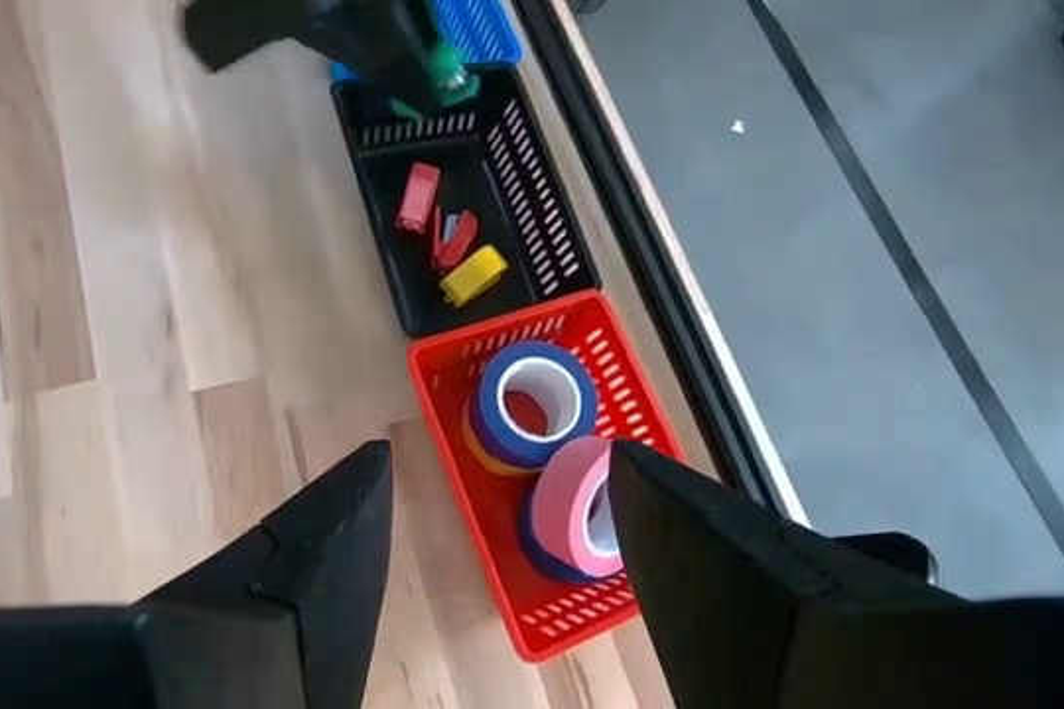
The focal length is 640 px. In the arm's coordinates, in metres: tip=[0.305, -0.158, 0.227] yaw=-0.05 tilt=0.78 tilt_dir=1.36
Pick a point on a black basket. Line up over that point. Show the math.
Black basket: at (479, 140)
Spot straight below the gripper: (393, 572)
Offset right in the image ≈ 0.044 m
Offset up in the image ≈ 0.269 m
Image right, in the arm's axes = (cos(yaw), sin(yaw)) = (cos(-0.05), sin(-0.05)) = (0.999, -0.050)
Image up, in the arm's axes = (-sin(yaw), cos(yaw)) = (0.050, 0.999)
Move = offset right · image right + offset up · image up = 0.044 · (0.999, -0.050) + 0.269 · (0.050, 0.999) = (0.057, 0.267) m
Goal = tip + move = (0.305, -0.158) + (0.057, 0.267) = (0.362, 0.109) m
Distance to move = √(0.057² + 0.267²) = 0.273 m
Lined up to begin with (within 0.02 m)? 0.273 ≥ 0.02, so no
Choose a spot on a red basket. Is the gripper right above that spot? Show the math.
Red basket: at (558, 613)
Spot straight below the gripper: (393, 572)
Offset right in the image ≈ 0.079 m
Offset up in the image ≈ -0.019 m
Image right, in the arm's axes = (cos(yaw), sin(yaw)) = (cos(-0.05), sin(-0.05)) = (0.999, -0.050)
Image up, in the arm's axes = (-sin(yaw), cos(yaw)) = (0.050, 0.999)
Move = offset right · image right + offset up · image up = 0.079 · (0.999, -0.050) + (-0.019) · (0.050, 0.999) = (0.078, -0.023) m
Goal = tip + move = (0.305, -0.158) + (0.078, -0.023) = (0.383, -0.181) m
Distance to move = √(0.078² + (-0.023)²) = 0.081 m
Lined up (within 0.02 m)? 0.081 ≥ 0.02, so no
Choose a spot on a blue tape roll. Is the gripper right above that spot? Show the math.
Blue tape roll: at (536, 367)
Spot straight below the gripper: (393, 572)
Offset right in the image ≈ 0.065 m
Offset up in the image ≈ 0.097 m
Image right, in the arm's axes = (cos(yaw), sin(yaw)) = (cos(-0.05), sin(-0.05)) = (0.999, -0.050)
Image up, in the arm's axes = (-sin(yaw), cos(yaw)) = (0.050, 0.999)
Move = offset right · image right + offset up · image up = 0.065 · (0.999, -0.050) + 0.097 · (0.050, 0.999) = (0.070, 0.094) m
Goal = tip + move = (0.305, -0.158) + (0.070, 0.094) = (0.375, -0.064) m
Distance to move = √(0.070² + 0.094²) = 0.117 m
Lined up (within 0.02 m)? 0.117 ≥ 0.02, so no
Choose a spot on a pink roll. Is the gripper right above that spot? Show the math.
Pink roll: at (576, 532)
Spot straight below the gripper: (393, 572)
Offset right in the image ≈ 0.075 m
Offset up in the image ≈ 0.014 m
Image right, in the arm's axes = (cos(yaw), sin(yaw)) = (cos(-0.05), sin(-0.05)) = (0.999, -0.050)
Image up, in the arm's axes = (-sin(yaw), cos(yaw)) = (0.050, 0.999)
Move = offset right · image right + offset up · image up = 0.075 · (0.999, -0.050) + 0.014 · (0.050, 0.999) = (0.076, 0.010) m
Goal = tip + move = (0.305, -0.158) + (0.076, 0.010) = (0.381, -0.148) m
Distance to move = √(0.076² + 0.010²) = 0.077 m
Lined up (within 0.02 m)? 0.077 ≥ 0.02, so no
